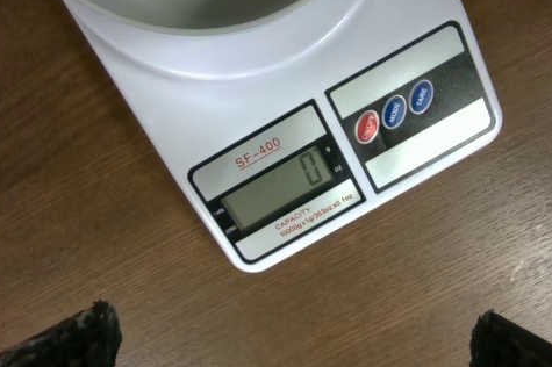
Question: width of the display at 300,174?
Answer: About 0.017 metres.

Question: Range to the display at 300,174?
Answer: I'd estimate 0.180 metres.

Question: The length of the display at 300,174 is what?
Answer: That's around 0.052 metres.

